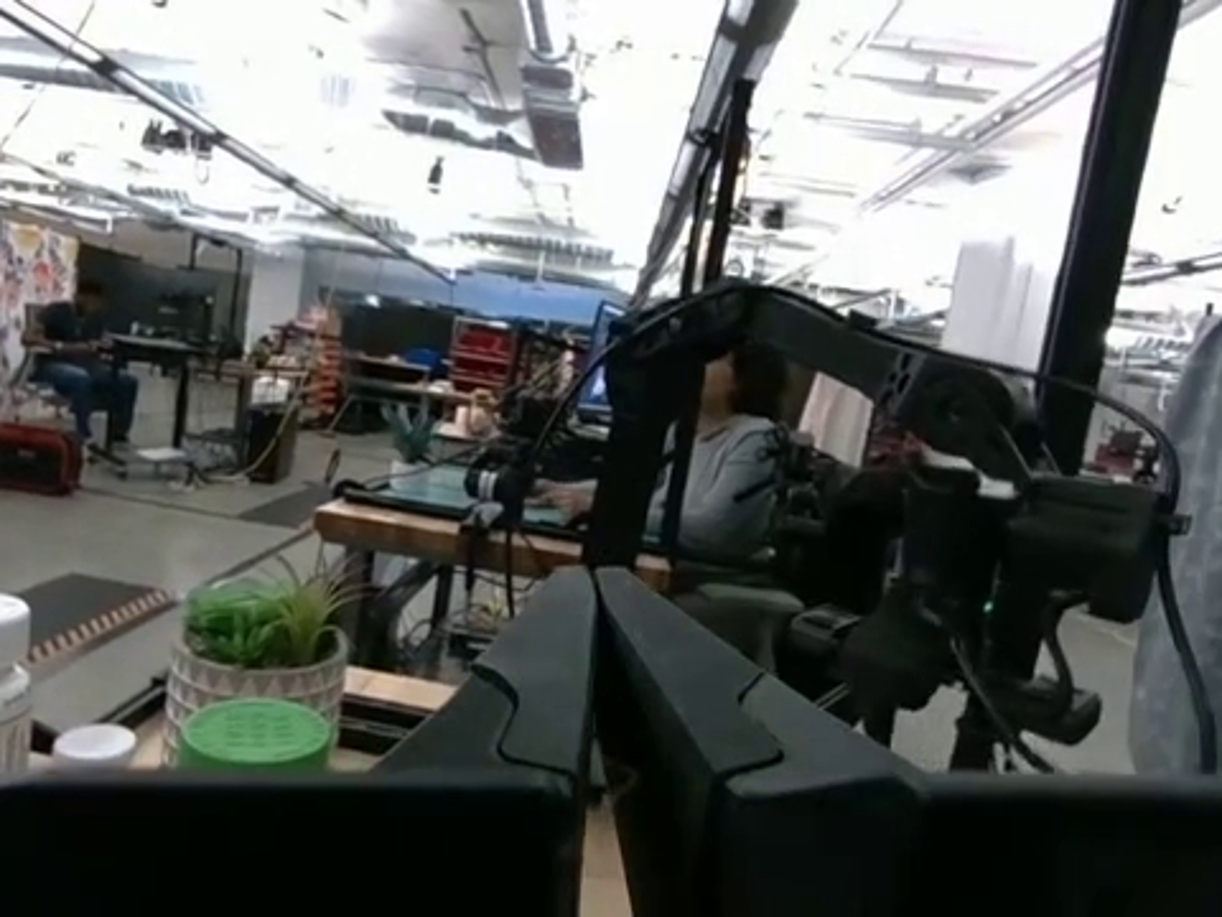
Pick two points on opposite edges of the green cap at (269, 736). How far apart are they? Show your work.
True size ~ 4.3 cm
Edge pixels: (182, 736), (332, 736)
Apparent size = 332 - 182 = 150 px
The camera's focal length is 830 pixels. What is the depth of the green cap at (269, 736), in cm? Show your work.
Distance = focal length * true size / apparent size = 830 * 4.3 / 150 = 23.8 cm
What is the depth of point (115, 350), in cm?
532.7
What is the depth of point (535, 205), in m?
5.553
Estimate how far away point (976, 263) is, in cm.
485.7
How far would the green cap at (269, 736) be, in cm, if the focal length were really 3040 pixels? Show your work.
Distance = focal length * true size / apparent size = 3040 * 4.3 / 150 = 87.1 cm
